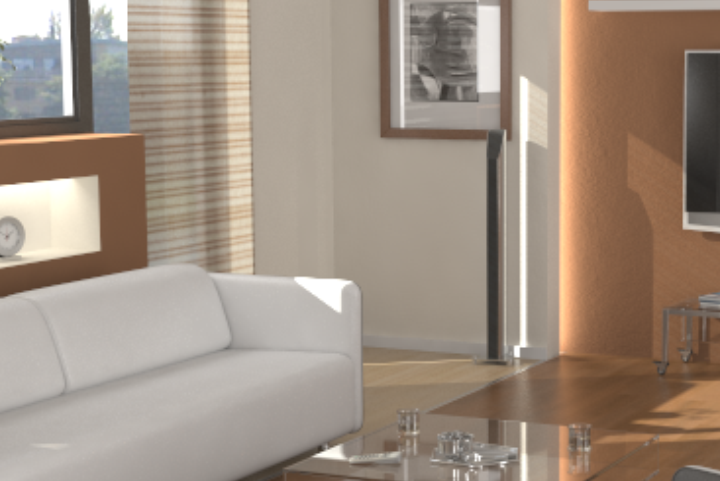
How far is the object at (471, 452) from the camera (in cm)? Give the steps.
Edge pixels: (437, 442), (516, 460)
Actual size ≈ 25.6 cm
Size in the image = √((516 − 437)² + (460 − 442)²) = 81 px
Focal length ≈ 1740 px
Depth = focal length × actual size / size in the image = 1740 × 25.6 / 81 = 549.9 cm
